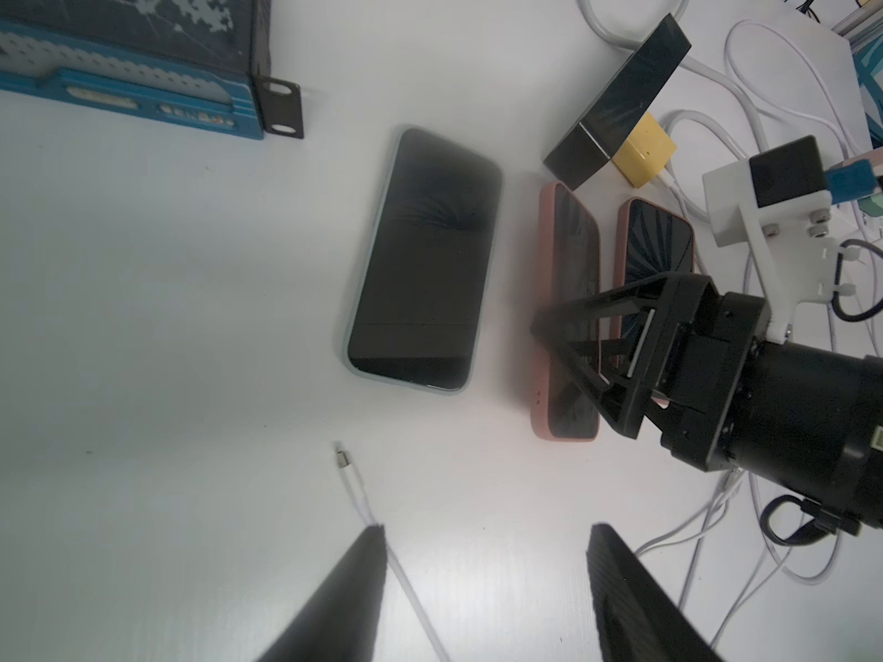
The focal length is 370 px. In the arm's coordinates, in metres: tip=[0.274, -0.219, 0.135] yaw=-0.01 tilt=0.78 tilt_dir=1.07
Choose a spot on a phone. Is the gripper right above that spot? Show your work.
Phone: at (422, 258)
Where the gripper would land: (392, 470)
Gap right in the image ~ 0.009 m
Gap up in the image ~ 0.112 m
Image right, in the arm's axes = (cos(yaw), sin(yaw)) = (cos(-0.01), sin(-0.01)) = (1.000, -0.010)
Image up, in the arm's axes = (-sin(yaw), cos(yaw)) = (0.010, 1.000)
Move = gap right * image right + gap up * image up = 0.009 * (1.000, -0.010) + 0.112 * (0.010, 1.000) = (0.010, 0.112) m
Target = tip + move = (0.274, -0.219) + (0.010, 0.112) = (0.284, -0.107) m
Distance to move = sqrt(0.010**2 + 0.112**2) = 0.112 m
Lined up (within 0.02 m)? 0.112 >= 0.02, so no
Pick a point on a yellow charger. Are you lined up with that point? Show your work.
Yellow charger: at (644, 150)
Where the gripper would land: (392, 470)
Gap right in the image ~ 0.174 m
Gap up in the image ~ 0.214 m
Image right, in the arm's axes = (cos(yaw), sin(yaw)) = (cos(-0.01), sin(-0.01)) = (1.000, -0.010)
Image up, in the arm's axes = (-sin(yaw), cos(yaw)) = (0.010, 1.000)
Move = gap right * image right + gap up * image up = 0.174 * (1.000, -0.010) + 0.214 * (0.010, 1.000) = (0.176, 0.212) m
Target = tip + move = (0.274, -0.219) + (0.176, 0.212) = (0.450, -0.007) m
Distance to move = sqrt(0.176**2 + 0.212**2) = 0.276 m
Lined up (within 0.02 m)? 0.276 >= 0.02, so no
